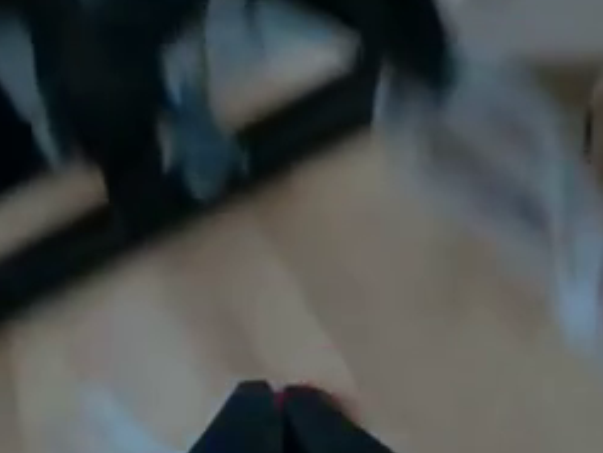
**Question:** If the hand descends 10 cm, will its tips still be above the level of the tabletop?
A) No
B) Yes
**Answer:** B

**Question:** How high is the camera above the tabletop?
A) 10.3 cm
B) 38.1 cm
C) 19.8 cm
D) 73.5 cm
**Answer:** B

